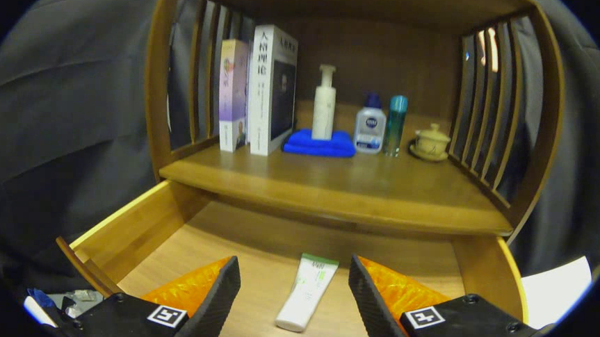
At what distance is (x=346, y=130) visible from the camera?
0.531 meters

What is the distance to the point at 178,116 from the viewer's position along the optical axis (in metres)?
0.792

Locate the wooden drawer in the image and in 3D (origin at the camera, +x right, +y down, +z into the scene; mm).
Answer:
(142, 224), at (-222, 90, 255)

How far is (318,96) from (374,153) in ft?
0.560

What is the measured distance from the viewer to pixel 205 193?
39.9cm

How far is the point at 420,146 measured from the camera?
0.420 meters

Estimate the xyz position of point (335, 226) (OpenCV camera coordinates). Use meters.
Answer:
(0.060, 0.112, 0.370)

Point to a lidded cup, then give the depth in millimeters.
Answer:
(430,142), 400 millimeters

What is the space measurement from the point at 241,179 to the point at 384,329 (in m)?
0.265

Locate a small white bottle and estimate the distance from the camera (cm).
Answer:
(370, 126), 41.1 cm

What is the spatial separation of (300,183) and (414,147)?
29.5 centimetres

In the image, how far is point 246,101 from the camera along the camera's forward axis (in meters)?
0.400

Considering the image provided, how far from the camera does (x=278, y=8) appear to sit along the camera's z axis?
1.260 feet

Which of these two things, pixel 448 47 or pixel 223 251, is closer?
pixel 223 251

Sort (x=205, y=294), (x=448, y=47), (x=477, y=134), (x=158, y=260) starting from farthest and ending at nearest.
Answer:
(x=448, y=47) > (x=477, y=134) > (x=158, y=260) > (x=205, y=294)

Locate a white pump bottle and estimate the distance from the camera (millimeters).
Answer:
(325, 102), 426 millimeters

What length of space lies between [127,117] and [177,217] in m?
0.617

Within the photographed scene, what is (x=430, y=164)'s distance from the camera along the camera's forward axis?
40.3cm

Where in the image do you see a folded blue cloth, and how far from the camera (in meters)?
[321,145], 0.403 meters

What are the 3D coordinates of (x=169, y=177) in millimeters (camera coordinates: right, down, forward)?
(-193, 15, 298)

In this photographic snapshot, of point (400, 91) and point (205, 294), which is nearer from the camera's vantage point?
point (205, 294)

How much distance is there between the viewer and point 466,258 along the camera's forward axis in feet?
0.808
